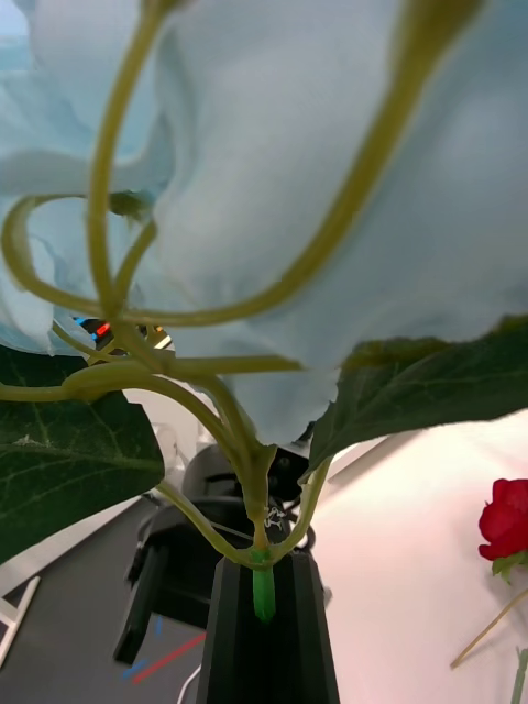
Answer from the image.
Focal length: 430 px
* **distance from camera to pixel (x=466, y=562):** 44 cm
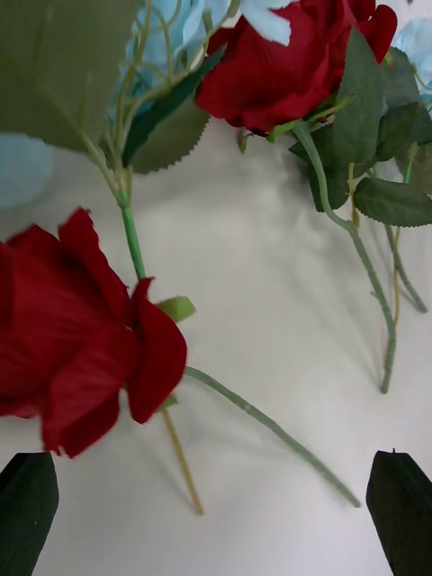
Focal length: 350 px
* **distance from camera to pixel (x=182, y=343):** 11 cm
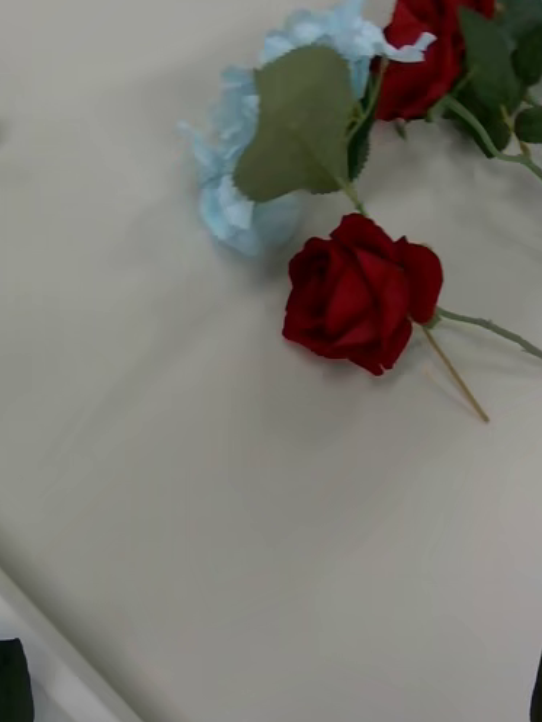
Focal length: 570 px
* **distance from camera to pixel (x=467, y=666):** 35 cm
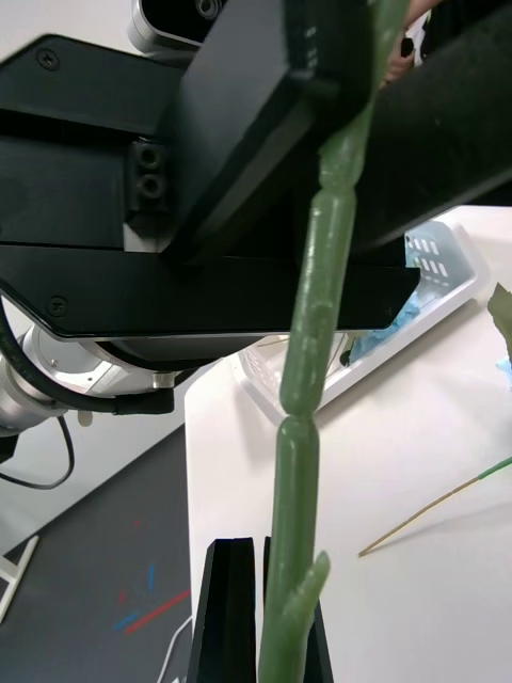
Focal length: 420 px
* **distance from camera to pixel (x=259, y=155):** 8 cm
